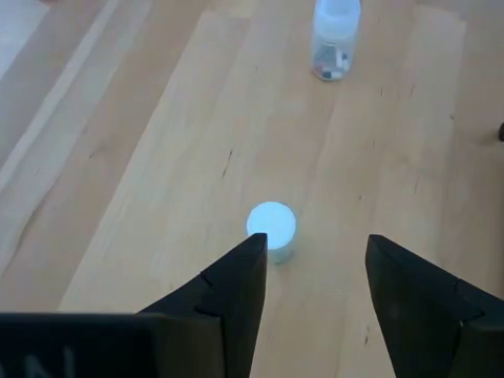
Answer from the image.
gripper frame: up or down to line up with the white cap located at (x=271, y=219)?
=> down
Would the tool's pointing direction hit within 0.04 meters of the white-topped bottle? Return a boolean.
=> false
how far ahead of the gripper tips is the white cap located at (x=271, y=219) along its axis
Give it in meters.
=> about 0.069 meters
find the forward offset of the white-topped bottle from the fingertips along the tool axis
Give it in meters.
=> about 0.162 meters
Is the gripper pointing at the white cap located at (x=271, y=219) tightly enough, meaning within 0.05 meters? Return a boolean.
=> true
